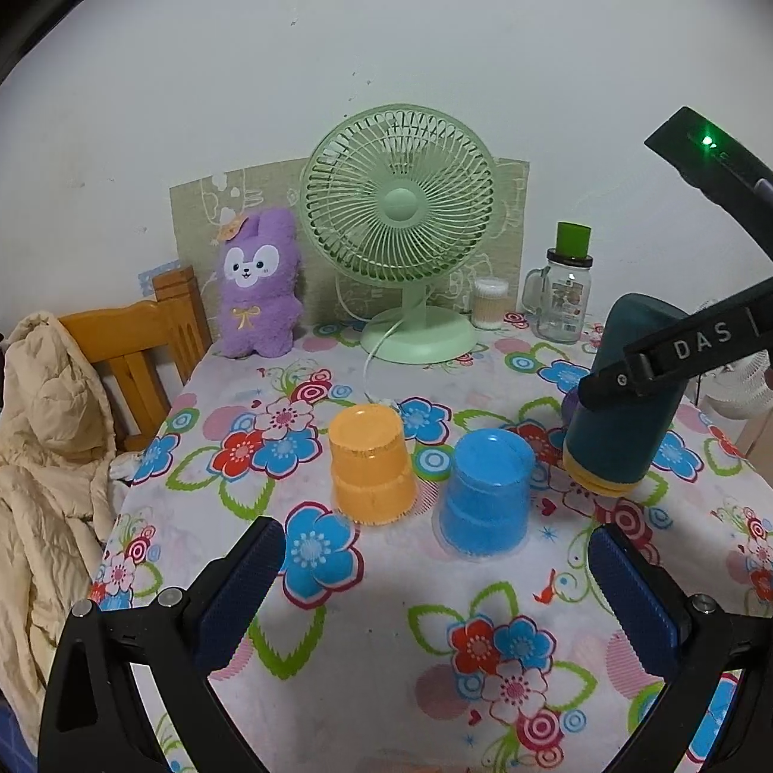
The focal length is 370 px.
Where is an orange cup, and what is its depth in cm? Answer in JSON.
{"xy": [371, 464], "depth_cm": 23.8}
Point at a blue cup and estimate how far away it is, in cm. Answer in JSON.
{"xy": [487, 494], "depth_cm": 21.6}
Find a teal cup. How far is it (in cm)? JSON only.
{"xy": [624, 417], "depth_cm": 16.9}
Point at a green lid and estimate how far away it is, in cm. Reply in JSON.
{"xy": [574, 240], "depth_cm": 46.1}
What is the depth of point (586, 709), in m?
0.157
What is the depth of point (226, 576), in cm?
7.6
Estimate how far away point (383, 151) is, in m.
0.295
